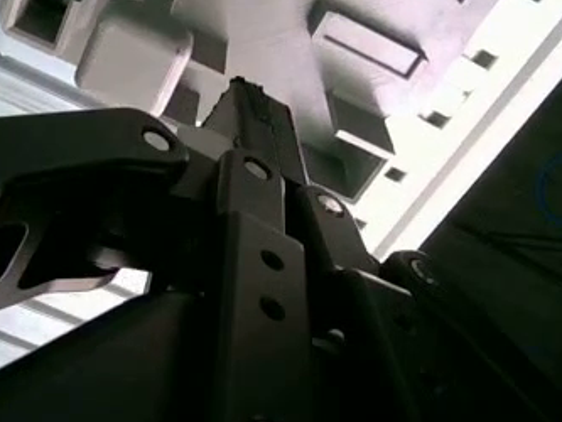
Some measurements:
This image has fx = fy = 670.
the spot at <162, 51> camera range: 0.189 m
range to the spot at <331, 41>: 0.322 m
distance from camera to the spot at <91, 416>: 0.068 m
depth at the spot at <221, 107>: 0.159 m
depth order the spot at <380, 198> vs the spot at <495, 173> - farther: the spot at <495, 173>
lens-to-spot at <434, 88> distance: 0.352 m
